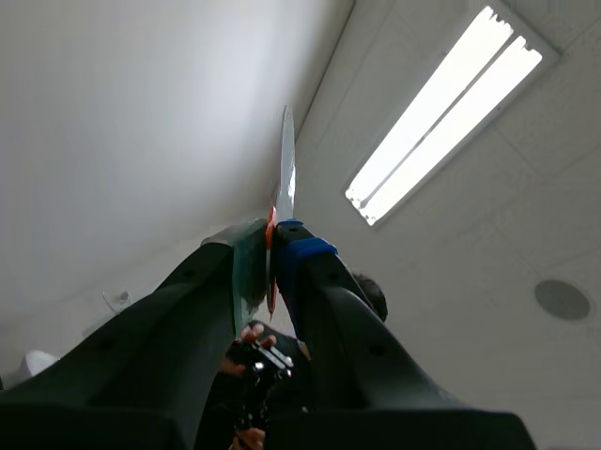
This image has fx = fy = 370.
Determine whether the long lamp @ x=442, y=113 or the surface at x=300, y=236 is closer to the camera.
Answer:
surface at x=300, y=236
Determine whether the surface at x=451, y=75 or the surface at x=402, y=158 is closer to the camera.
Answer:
surface at x=451, y=75
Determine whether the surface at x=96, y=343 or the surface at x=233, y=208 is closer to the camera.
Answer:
surface at x=96, y=343
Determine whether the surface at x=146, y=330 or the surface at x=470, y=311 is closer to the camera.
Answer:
surface at x=146, y=330
